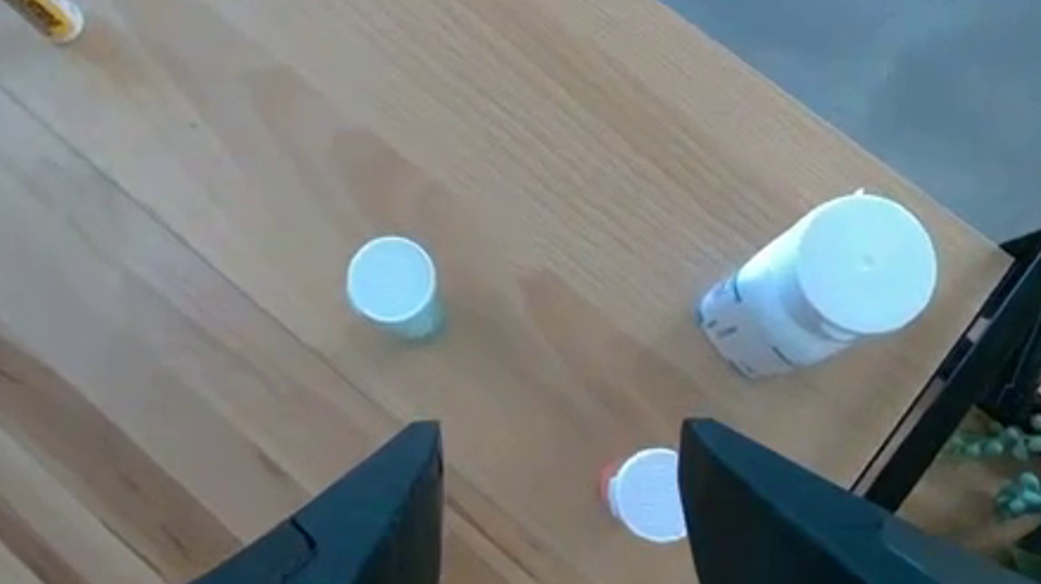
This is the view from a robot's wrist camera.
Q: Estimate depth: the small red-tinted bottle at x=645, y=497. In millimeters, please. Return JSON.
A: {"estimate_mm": 220}
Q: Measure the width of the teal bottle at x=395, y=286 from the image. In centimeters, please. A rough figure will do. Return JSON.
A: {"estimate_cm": 3}
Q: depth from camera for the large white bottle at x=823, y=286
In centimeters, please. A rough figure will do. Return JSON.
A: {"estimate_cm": 21}
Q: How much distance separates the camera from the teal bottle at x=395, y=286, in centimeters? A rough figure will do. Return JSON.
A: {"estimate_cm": 23}
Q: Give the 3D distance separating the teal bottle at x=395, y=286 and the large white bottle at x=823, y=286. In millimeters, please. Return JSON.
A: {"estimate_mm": 121}
